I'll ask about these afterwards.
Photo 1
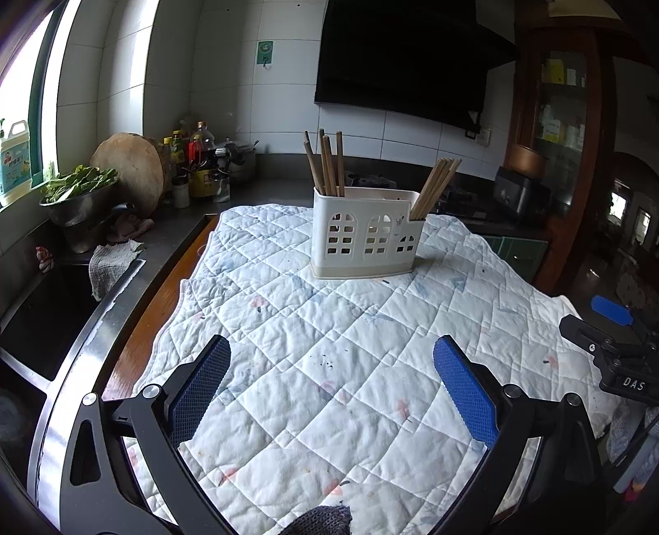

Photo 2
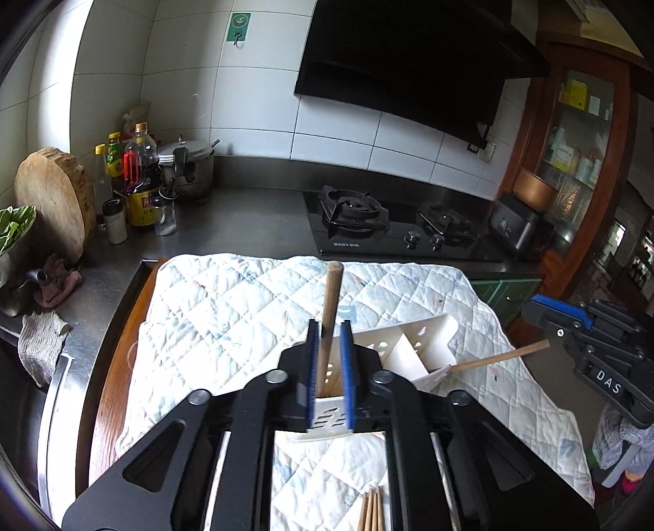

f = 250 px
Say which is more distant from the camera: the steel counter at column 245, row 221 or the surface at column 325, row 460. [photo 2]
the steel counter at column 245, row 221
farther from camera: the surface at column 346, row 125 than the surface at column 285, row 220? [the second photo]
yes
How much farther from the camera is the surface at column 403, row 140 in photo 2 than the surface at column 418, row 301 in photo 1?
0.563 meters
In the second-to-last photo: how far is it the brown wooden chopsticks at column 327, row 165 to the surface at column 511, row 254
1.050 meters
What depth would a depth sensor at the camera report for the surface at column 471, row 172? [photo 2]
1.105 meters
